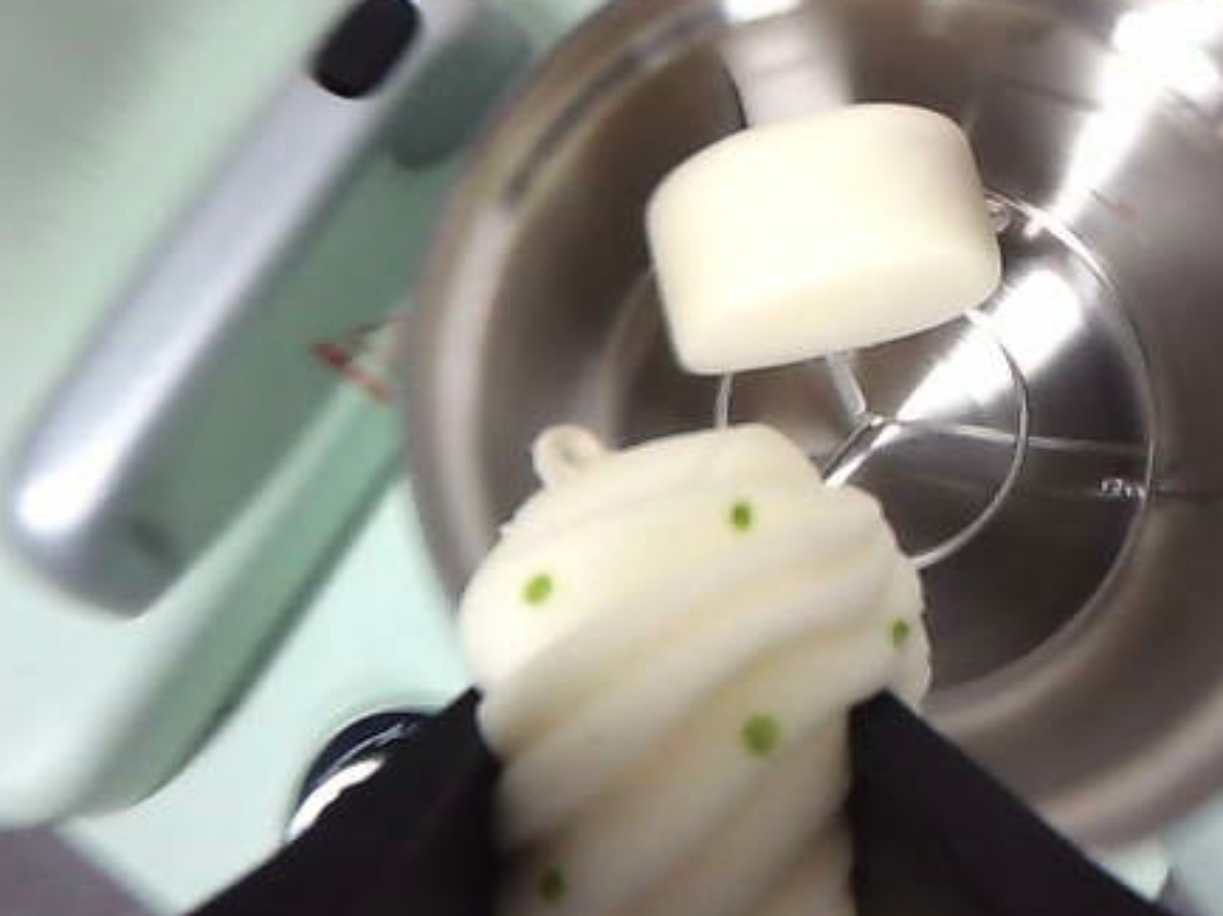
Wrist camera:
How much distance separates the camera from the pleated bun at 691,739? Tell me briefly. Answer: About 0.11 meters.
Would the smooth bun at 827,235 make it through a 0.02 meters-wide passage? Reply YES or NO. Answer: NO
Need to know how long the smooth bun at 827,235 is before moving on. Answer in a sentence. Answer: It's about 0.06 meters long.
